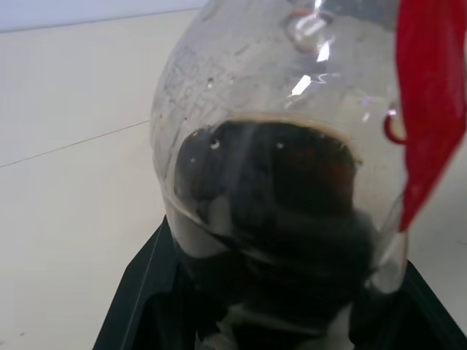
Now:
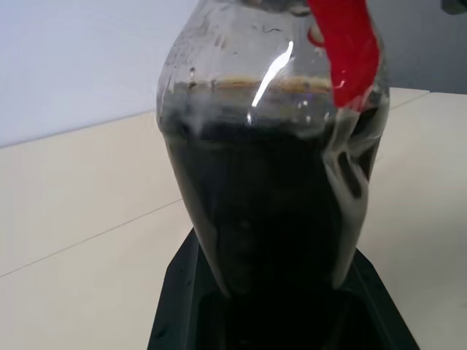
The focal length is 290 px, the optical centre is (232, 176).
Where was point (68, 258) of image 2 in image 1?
[26, 172]
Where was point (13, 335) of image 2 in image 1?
out of view
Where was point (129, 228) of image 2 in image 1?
[98, 144]
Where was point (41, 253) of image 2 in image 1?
out of view
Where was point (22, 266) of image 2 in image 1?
out of view
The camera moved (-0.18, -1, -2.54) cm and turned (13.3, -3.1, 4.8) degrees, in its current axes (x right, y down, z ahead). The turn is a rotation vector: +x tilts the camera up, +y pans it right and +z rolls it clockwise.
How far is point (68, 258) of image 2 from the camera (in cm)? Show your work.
Match in image 1: (26, 172)
Lens distortion: small
Corrected for the turn = (26, 172) rotated by (-13.3, 3.1, -4.8) degrees = (46, 256)
Disparity in x = 46 - 68 = -22 px
Pixels from centre = 46 - 232 = -186 px
Depth = (focal length * move right - pixels from centre * move ahead) / disparity = (290 * (-0.18) - (-186) * (-2.54)) / (-22) = (-52.2 - 472.44) / (-22) = -524.64 / (-22) = 23.8 cm
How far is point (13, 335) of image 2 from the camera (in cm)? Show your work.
Match in image 1: out of view, so can't triangulate
Estimated depth ~ 17.6 cm
